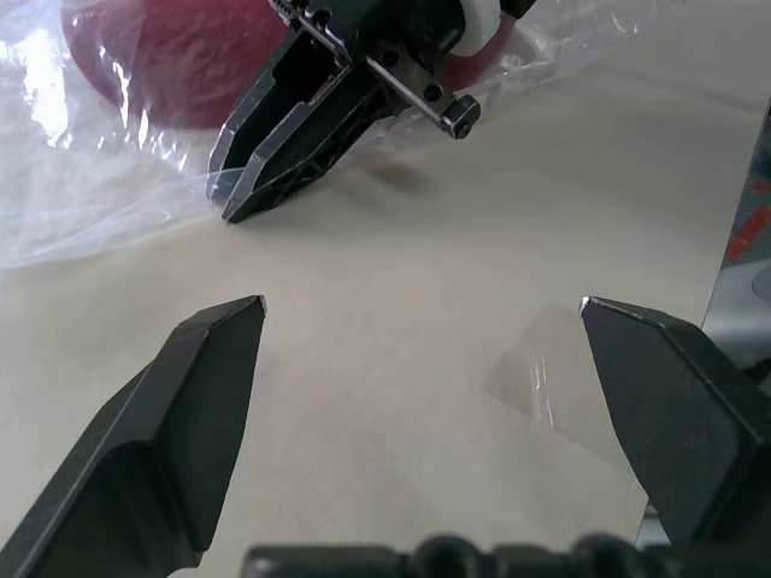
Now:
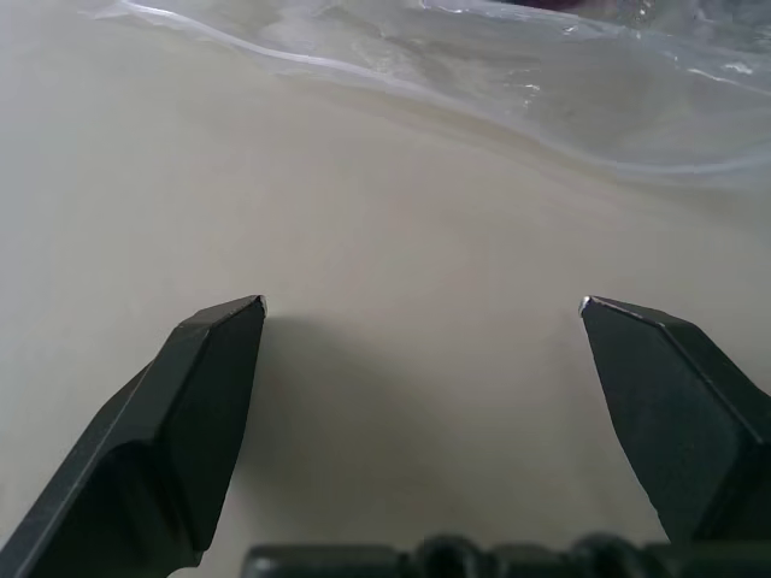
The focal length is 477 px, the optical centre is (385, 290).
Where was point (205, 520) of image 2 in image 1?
on the gripper
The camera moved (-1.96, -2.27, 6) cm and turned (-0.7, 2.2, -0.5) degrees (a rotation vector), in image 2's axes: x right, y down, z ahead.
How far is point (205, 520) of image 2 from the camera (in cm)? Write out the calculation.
In image 1: it moves with the camera, so can't triangulate
Depth by eye ~ 6.8 cm
